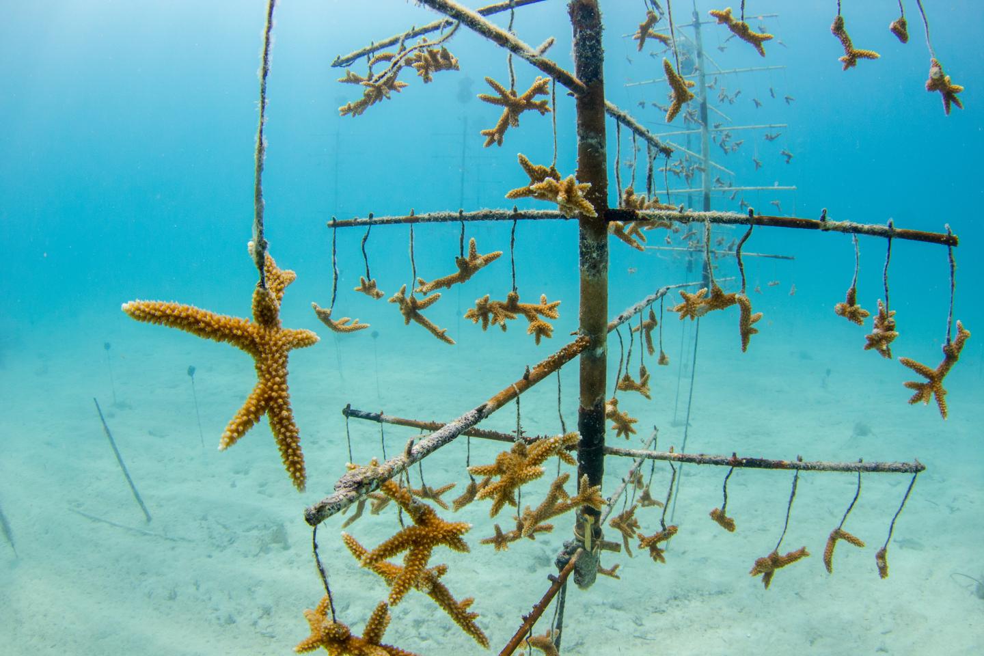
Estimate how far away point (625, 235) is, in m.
4.719
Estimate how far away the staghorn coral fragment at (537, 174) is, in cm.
284.6
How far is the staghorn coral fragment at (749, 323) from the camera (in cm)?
317.6
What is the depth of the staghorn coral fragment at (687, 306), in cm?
334.8
